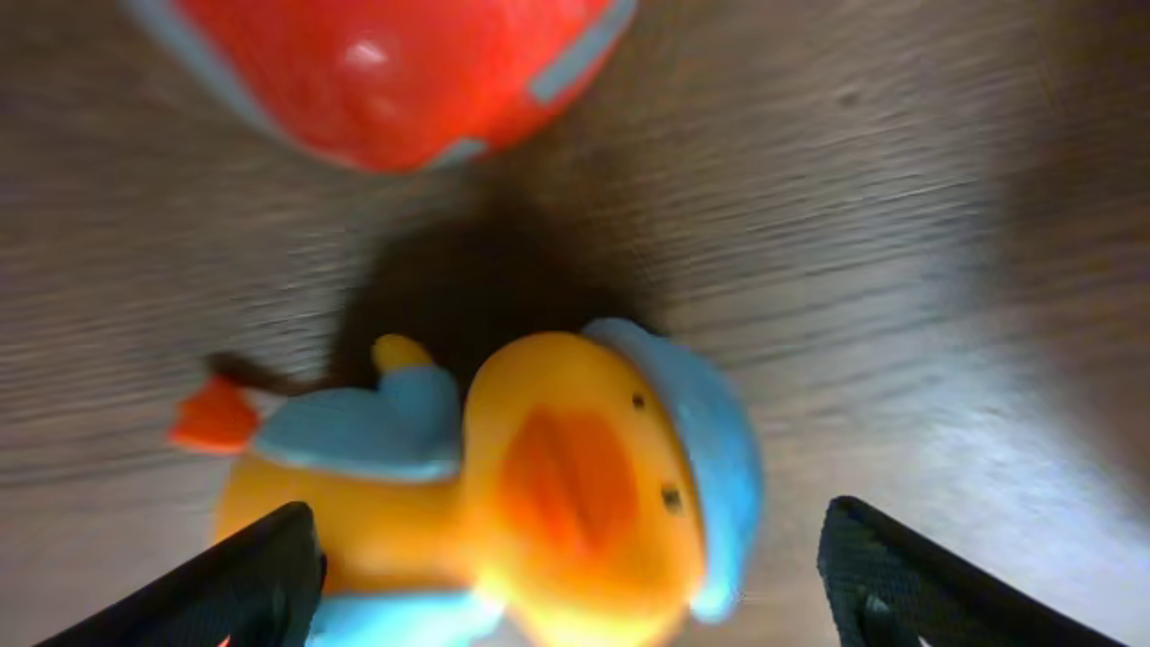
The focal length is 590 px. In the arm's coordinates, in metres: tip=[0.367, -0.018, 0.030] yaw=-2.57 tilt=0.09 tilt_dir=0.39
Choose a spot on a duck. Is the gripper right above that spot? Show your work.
Duck: at (548, 502)
Spot straight below the gripper: (570, 531)
Gap right in the picture ≈ -0.003 m
Gap up in the picture ≈ 0.012 m
Picture right, in the arm's axes = (cos(yaw), sin(yaw)) = (cos(-2.57), sin(-2.57)) = (-0.841, -0.541)
Picture up, in the arm's axes = (-sin(yaw), cos(yaw)) = (0.541, -0.841)
Move = gap right · picture right + gap up · picture up = -0.003 · (-0.841, -0.541) + 0.012 · (0.541, -0.841) = (0.009, -0.008) m
New position = tip + move = (0.367, -0.018) + (0.009, -0.008) = (0.376, -0.026) m
Length of the move = √(0.009² + (-0.008)²) = 0.012 m
Lined up (within 0.02 m)? 0.012 < 0.02, so yes
